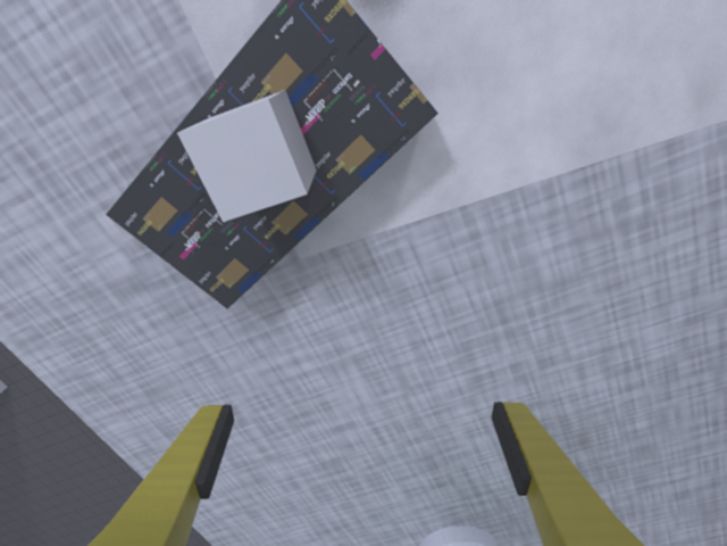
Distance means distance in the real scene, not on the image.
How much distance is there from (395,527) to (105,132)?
464 mm

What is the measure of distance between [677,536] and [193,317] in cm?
56.4

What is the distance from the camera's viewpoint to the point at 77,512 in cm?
142.9

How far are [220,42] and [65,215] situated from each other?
0.547 ft

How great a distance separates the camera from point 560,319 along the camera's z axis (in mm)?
343

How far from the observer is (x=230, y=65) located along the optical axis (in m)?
0.220

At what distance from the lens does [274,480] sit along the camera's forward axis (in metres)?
0.436

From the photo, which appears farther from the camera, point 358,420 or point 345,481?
point 345,481

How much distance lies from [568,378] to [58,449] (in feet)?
4.899

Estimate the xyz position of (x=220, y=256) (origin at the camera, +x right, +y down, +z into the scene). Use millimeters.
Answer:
(-90, -10, 271)

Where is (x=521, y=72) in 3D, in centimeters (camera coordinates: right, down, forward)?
(9.6, -12.1, 26.0)

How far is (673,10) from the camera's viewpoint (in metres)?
0.244

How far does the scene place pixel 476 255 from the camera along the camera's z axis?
31.7cm

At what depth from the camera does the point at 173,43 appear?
0.253m

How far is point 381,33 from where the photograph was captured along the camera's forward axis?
250mm

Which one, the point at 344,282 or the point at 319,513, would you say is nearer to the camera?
the point at 344,282

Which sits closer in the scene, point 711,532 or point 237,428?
point 237,428
